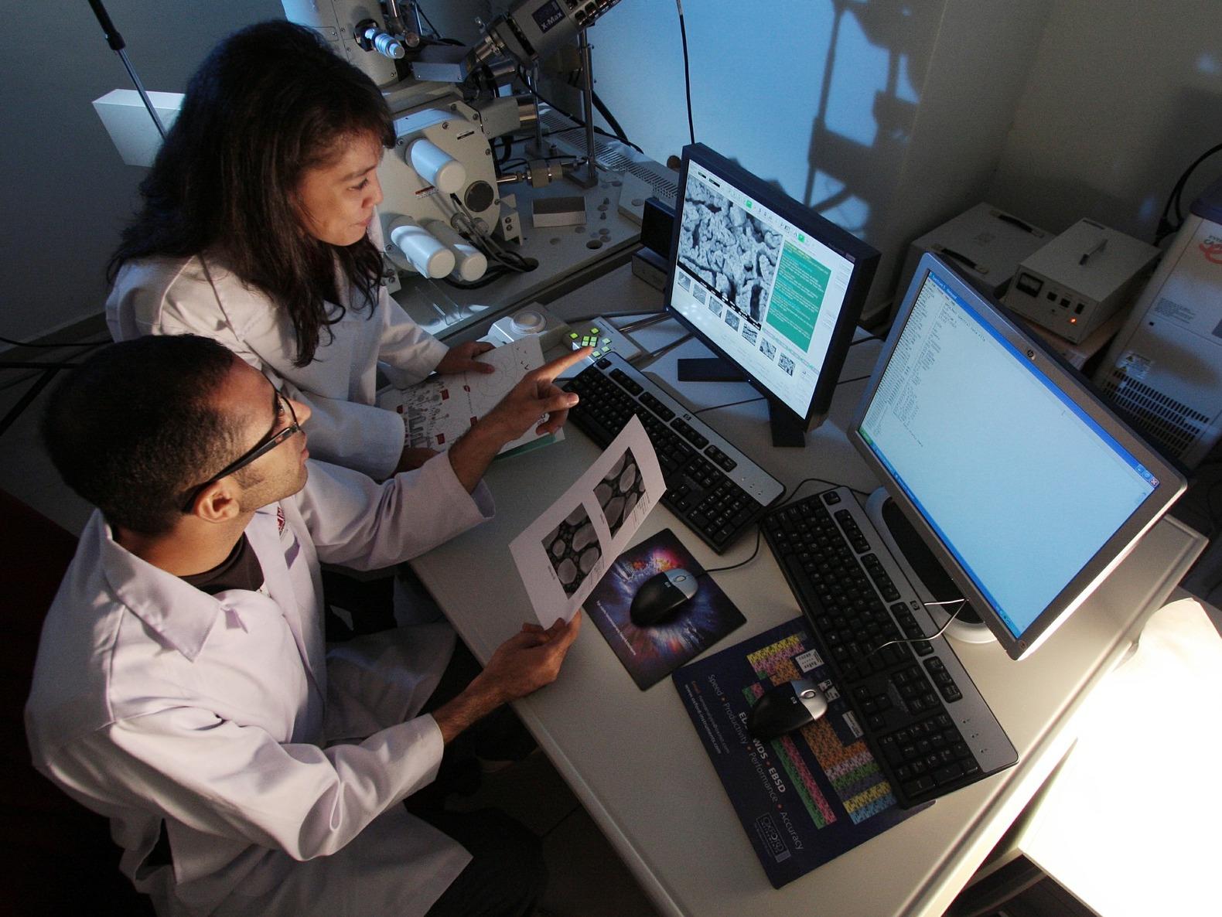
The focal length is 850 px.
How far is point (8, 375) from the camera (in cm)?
210.0
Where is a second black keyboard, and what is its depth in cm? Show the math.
Pixel: (885, 651)
Edges: (797, 502), (963, 785)
Apparent span = √((963 − 797)² + (785 − 502)²) = 328 px
Real span ≈ 35.9 cm
Depth = focal length × real span / apparent span = 850 × 35.9 / 328 = 93.0 cm
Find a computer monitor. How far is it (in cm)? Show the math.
Pixel: (1002, 461)
Edges: (903, 303), (1087, 592)
Apparent span = √((1087 − 903)² + (592 − 303)²) = 343 px
Real span ≈ 34.7 cm
Depth = focal length × real span / apparent span = 850 × 34.7 / 343 = 86.0 cm
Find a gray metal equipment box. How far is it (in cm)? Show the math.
Pixel: (1080, 278)
Edges: (1015, 310), (1152, 246)
Apparent span = √((1152 − 1015)² + (310 − 246)²) = 151 px
Real span ≈ 26.7 cm
Depth = focal length × real span / apparent span = 850 × 26.7 / 151 = 150.3 cm
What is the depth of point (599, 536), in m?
0.963
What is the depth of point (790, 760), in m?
0.881
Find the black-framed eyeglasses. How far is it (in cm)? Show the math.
Pixel: (256, 448)
Edges: (183, 512), (295, 410)
Apparent span = √((295 − 183)² + (512 − 410)²) = 151 px
Real span ≈ 15.5 cm
Depth = focal length × real span / apparent span = 850 × 15.5 / 151 = 87.3 cm
